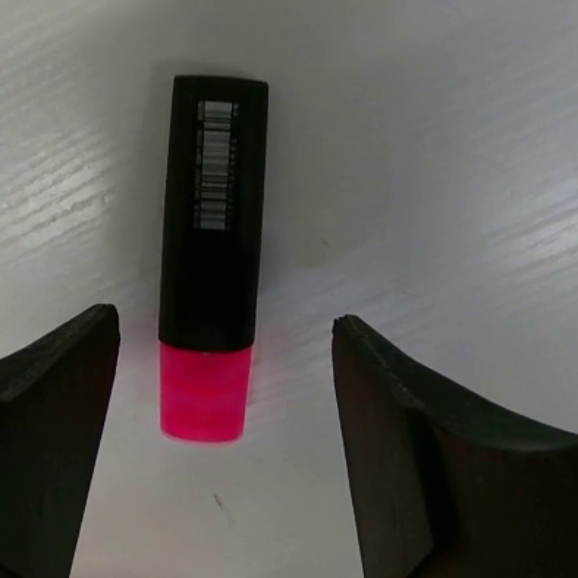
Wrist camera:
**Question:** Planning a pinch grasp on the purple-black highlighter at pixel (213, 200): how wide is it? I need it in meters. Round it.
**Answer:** Close to 0.03 meters.

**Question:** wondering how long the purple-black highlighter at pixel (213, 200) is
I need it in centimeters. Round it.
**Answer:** 11 centimeters, roughly.

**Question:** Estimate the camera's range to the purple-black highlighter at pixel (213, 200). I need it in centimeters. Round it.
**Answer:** Depth: 15 centimeters.

